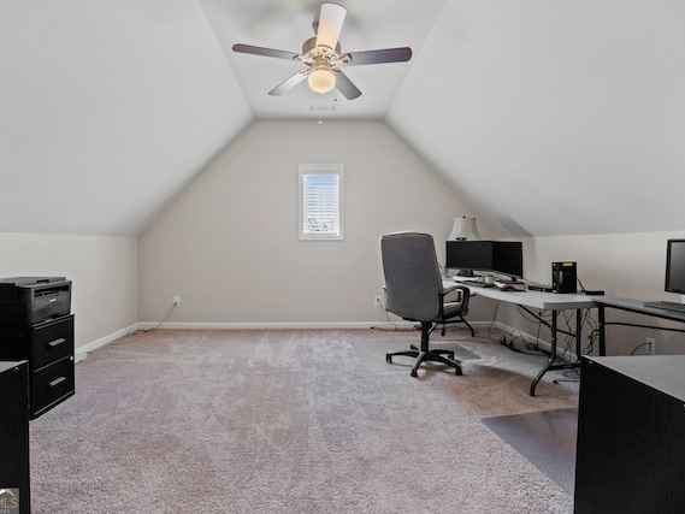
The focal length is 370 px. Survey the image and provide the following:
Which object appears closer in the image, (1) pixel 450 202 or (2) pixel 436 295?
(2) pixel 436 295

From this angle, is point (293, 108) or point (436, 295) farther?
point (293, 108)

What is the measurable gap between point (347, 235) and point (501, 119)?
2.29 meters

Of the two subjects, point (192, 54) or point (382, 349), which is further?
point (382, 349)

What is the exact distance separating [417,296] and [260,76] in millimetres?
2461

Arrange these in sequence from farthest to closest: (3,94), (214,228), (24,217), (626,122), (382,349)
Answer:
(214,228) > (382,349) > (24,217) > (626,122) > (3,94)

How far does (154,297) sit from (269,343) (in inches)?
68.1

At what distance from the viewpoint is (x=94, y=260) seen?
12.1ft

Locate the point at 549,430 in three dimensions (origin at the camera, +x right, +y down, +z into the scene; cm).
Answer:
(117, 98, 217)

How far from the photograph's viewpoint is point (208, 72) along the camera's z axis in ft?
10.1

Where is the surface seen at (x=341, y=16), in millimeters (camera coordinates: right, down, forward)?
(-10, -1424, 2215)

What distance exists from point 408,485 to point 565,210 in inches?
106

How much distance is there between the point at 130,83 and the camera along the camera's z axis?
243cm

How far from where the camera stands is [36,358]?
2.21 metres

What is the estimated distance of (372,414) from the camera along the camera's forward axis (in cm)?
233

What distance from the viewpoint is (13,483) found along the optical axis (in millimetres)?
1145

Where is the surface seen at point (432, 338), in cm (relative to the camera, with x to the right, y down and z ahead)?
(103, 94, 434)

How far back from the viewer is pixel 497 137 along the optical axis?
317 centimetres

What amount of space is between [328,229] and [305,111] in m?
1.44

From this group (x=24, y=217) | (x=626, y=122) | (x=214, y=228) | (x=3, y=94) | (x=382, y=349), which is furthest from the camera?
(x=214, y=228)

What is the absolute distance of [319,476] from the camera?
66.8 inches

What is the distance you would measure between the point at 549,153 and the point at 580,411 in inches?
83.1

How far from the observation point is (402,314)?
3174mm
